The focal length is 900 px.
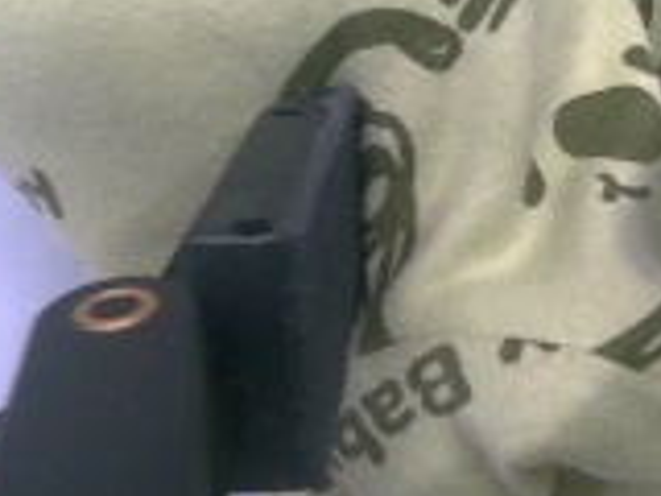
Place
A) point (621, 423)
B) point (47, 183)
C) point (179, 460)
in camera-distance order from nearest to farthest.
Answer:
point (179, 460) < point (621, 423) < point (47, 183)

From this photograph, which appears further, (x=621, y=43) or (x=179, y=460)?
(x=621, y=43)

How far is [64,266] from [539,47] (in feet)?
0.28

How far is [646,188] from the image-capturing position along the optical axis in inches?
3.51

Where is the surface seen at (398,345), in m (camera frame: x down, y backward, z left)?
(0.009, -0.087, -0.007)

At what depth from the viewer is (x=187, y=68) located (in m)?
0.09

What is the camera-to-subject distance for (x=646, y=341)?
8.2 cm

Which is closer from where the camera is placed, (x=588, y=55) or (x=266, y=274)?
(x=266, y=274)

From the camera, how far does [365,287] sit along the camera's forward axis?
91mm

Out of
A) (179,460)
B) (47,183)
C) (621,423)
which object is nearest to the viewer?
(179,460)

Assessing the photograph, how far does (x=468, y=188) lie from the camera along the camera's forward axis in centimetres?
8.9

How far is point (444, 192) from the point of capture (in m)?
0.09

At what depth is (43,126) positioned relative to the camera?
96mm

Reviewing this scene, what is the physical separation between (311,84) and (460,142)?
16mm

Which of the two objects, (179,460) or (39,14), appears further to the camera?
(39,14)

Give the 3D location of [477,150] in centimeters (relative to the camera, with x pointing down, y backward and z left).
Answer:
(-1.0, -8.9, -1.5)

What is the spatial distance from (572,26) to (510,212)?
0.02 m

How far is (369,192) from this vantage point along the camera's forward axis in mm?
92

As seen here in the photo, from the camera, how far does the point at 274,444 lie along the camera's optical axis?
0.07 metres

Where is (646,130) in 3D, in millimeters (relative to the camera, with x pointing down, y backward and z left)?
(-13, -92, -34)

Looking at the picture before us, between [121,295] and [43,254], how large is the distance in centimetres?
7.6

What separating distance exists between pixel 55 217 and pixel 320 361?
0.140ft
